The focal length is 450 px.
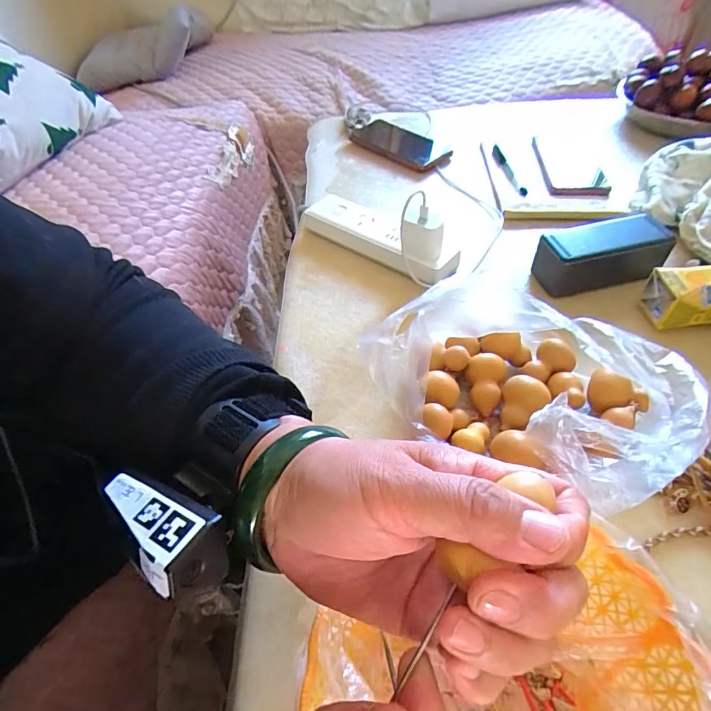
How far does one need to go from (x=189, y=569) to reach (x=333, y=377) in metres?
0.262

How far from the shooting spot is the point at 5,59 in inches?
30.82

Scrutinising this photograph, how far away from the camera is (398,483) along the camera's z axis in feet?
0.529

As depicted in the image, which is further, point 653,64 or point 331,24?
point 331,24

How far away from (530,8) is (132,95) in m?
1.255

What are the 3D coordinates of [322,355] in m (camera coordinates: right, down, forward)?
(-0.032, 0.000, 0.448)

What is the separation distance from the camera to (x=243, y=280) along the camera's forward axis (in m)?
0.842

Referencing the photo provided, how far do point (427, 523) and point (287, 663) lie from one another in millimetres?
200

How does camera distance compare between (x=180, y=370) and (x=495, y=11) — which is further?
(x=495, y=11)

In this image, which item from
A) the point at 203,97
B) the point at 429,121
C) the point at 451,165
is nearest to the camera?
the point at 451,165

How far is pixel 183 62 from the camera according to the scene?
1245 mm

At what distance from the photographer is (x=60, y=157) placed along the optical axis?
0.822 metres

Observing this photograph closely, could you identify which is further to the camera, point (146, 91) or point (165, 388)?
point (146, 91)

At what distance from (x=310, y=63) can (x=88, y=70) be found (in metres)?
0.594

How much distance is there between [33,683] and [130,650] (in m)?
0.077

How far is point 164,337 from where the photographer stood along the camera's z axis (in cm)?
26.9

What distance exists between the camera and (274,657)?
0.287 meters

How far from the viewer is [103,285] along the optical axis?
283 millimetres

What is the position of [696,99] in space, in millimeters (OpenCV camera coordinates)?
(520, -389, 685)

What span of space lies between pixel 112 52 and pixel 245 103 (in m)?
0.468

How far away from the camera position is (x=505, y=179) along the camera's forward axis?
67.7 cm

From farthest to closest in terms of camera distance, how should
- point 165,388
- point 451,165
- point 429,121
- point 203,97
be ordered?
point 203,97
point 429,121
point 451,165
point 165,388

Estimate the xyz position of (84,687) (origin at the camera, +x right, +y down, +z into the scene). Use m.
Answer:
(-0.237, 0.290, 0.393)
